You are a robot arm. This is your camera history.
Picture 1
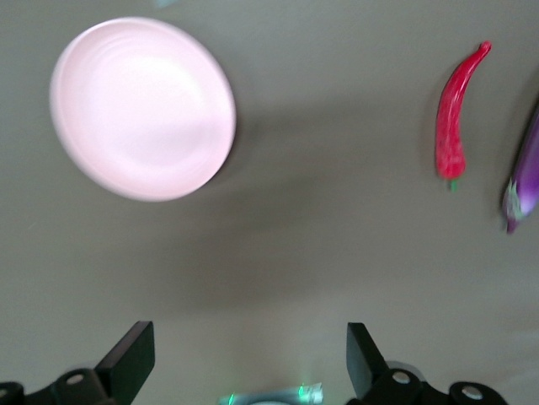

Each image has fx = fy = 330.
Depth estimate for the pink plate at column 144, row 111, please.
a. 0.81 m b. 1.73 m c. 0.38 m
c.
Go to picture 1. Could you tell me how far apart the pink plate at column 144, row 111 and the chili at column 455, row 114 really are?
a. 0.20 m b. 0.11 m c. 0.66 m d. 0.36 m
d.
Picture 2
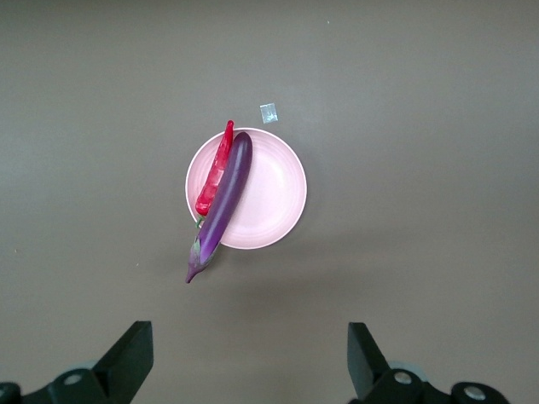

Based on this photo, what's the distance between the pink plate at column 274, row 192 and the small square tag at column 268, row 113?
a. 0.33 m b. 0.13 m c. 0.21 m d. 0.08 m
b.
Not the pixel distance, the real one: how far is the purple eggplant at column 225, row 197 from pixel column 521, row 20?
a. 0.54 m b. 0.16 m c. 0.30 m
a.
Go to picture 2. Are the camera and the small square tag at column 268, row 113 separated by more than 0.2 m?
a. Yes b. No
a.
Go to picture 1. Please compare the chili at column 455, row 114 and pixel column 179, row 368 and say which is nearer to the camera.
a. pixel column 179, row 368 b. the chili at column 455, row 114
b.
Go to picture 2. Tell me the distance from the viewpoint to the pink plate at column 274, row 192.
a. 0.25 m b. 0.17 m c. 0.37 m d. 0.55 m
d.
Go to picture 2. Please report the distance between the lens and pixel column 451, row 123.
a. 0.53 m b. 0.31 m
a.
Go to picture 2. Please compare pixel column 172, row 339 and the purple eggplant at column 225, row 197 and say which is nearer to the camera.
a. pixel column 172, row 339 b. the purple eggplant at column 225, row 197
b.
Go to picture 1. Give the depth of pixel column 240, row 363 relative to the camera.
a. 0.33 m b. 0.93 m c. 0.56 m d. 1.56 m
c.
